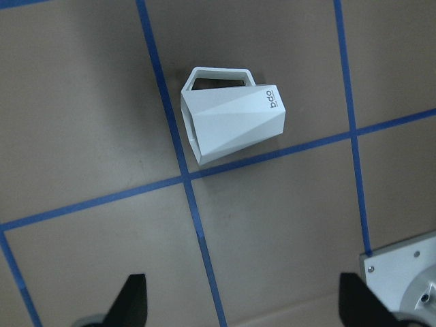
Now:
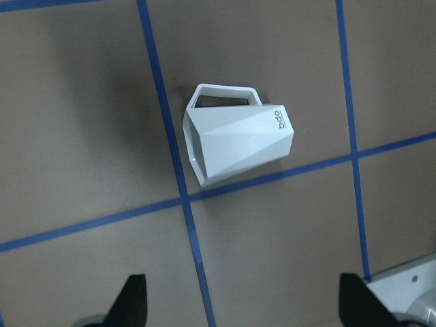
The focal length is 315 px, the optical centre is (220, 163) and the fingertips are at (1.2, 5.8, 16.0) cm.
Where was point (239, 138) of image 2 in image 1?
[231, 118]
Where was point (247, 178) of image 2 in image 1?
[245, 157]
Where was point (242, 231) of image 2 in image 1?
[242, 207]
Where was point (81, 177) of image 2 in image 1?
[88, 157]
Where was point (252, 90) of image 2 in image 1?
[246, 72]
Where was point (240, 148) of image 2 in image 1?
[233, 127]
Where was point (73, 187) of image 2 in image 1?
[82, 166]
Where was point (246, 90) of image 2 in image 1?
[240, 72]
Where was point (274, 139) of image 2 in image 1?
[266, 118]
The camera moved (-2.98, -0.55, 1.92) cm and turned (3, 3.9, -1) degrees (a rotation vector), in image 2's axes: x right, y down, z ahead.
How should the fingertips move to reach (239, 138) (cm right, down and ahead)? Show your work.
Match in image 1: (231, 118)
Lens distortion: small
Without the rotation = (231, 118) rotated by (-3, -3.9, 1) degrees = (210, 135)
Parallax in x = 210 - 239 = -29 px
Pixels from centre = 210 - 220 = -10 px
Depth = (focal length * move right - pixels from centre * move ahead) / parallax = (315 * (-2.98) - (-10) * 1.92) / (-29) = (-938.7 - (-19.2)) / (-29) = -919.5 / (-29) = 31.7 cm
Right of the camera = (x - centre x) * depth / focal length = (239 - 220) * 31.7 / 315 = 1.9 cm
Down from the camera = (y - centre y) * depth / focal length = (138 - 163) * 31.7 / 315 = -2.5 cm
From the fingertips = (right, down, depth) - fingertips = (1.9, -2.5, 31.7) - (1.2, 5.8, 16.0) = (0.7, -8.3, 15.7) cm
Between the fingers? no
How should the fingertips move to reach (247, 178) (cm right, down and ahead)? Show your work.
Match in image 1: (245, 157)
Lens distortion: small
Without the rotation = (245, 157) rotated by (-3, -3.9, 1) degrees = (223, 174)
Parallax in x = 223 - 247 = -24 px
Pixels from centre = 223 - 220 = 3 px
Depth = (focal length * move right - pixels from centre * move ahead) / parallax = (315 * (-2.98) - 3 * 1.92) / (-24) = (-938.7 - 5.76) / (-24) = -944.46 / (-24) = 39.4 cm
Right of the camera = (x - centre x) * depth / focal length = (247 - 220) * 39.4 / 315 = 3.4 cm
Down from the camera = (y - centre y) * depth / focal length = (178 - 163) * 39.4 / 315 = 1.9 cm
From the fingertips = (right, down, depth) - fingertips = (3.4, 1.9, 39.4) - (1.2, 5.8, 16.0) = (2.2, -3.9, 23.4) cm
Between the fingers? no
